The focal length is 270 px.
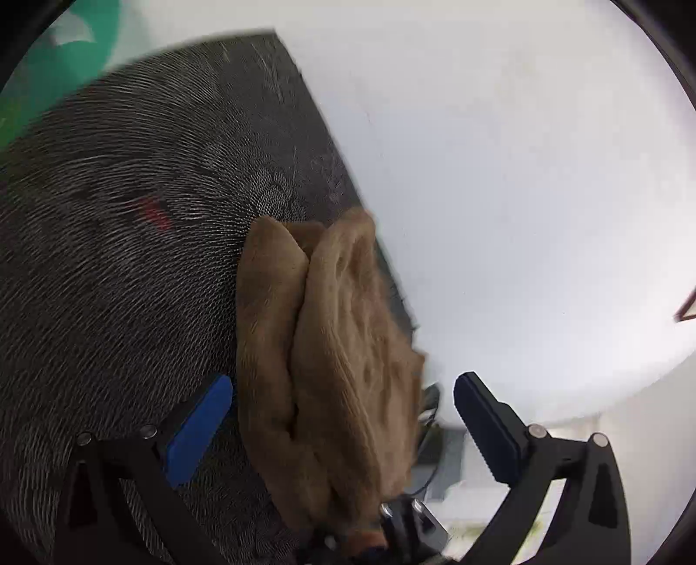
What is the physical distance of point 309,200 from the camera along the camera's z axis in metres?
0.265

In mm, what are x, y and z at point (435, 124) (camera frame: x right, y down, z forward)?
(137, -257, 322)

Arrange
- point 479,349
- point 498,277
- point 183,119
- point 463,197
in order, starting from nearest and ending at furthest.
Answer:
point 183,119 → point 463,197 → point 498,277 → point 479,349

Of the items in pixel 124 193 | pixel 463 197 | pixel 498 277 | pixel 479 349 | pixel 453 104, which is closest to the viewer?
pixel 124 193

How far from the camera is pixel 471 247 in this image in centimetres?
49.6

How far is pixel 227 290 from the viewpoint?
156mm

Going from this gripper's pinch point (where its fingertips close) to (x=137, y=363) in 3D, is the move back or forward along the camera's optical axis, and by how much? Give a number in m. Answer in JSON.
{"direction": "back", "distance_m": 0.036}

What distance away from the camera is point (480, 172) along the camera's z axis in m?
0.367

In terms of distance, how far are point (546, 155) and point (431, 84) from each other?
22.2 centimetres

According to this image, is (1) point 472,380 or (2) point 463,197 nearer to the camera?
(1) point 472,380

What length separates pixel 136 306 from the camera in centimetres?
9.7

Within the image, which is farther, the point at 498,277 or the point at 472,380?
the point at 498,277

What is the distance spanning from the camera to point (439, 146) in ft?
1.147

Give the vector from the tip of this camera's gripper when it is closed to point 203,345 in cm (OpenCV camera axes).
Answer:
(-7.7, -0.8, 0.3)

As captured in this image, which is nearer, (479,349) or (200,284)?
(200,284)

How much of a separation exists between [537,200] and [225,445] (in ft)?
1.819

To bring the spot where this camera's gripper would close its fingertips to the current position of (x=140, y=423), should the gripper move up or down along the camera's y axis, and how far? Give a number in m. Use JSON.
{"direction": "down", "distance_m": 0.024}

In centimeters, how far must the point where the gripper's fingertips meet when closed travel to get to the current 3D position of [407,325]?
54.8

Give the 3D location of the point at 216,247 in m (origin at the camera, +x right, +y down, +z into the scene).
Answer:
(-0.077, -0.031, 0.149)

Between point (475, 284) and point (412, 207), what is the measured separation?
0.260 m

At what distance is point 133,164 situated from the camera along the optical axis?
91 mm

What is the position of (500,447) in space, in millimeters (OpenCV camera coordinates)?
(47, 45, 61)

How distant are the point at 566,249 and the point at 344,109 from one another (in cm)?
52.9

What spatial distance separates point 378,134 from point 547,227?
373mm

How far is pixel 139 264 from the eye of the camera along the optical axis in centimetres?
10.0

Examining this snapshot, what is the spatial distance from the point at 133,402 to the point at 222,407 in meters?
0.049

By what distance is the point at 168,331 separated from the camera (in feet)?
0.373
